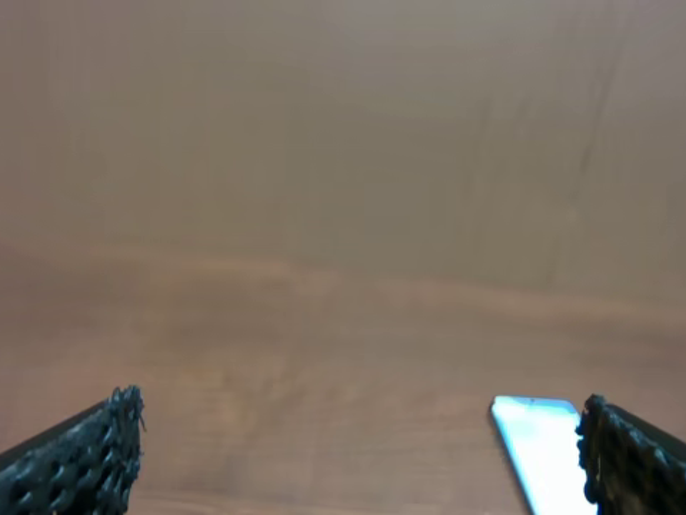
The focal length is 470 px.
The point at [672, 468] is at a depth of 6.8 cm.
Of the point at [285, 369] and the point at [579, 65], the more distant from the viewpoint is the point at [579, 65].
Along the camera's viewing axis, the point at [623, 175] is 59.3 cm out.
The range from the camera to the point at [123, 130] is 58.2 cm.
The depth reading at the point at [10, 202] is 61.9 cm.
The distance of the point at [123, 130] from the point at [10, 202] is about 18.5 cm.
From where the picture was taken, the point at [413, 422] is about 37.7 cm away.
